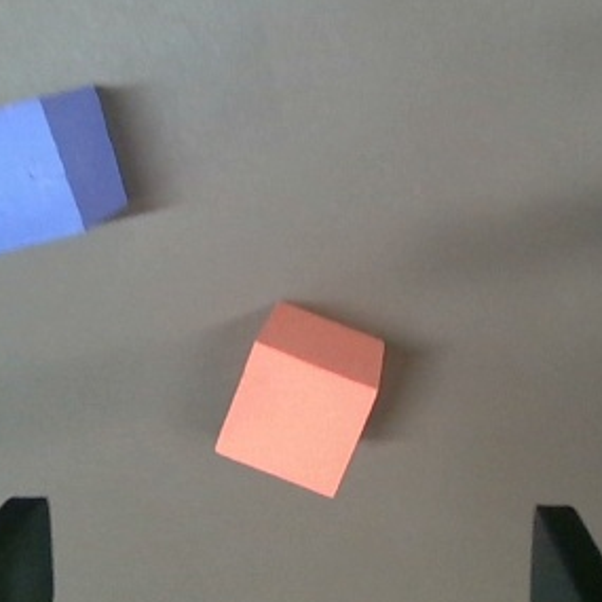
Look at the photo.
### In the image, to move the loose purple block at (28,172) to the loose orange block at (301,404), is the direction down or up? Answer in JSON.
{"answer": "down"}

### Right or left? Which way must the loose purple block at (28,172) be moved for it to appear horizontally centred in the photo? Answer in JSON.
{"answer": "right"}

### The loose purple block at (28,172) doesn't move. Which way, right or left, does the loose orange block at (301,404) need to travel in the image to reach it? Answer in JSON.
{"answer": "left"}

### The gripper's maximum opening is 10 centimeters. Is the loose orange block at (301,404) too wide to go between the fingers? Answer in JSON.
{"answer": false}

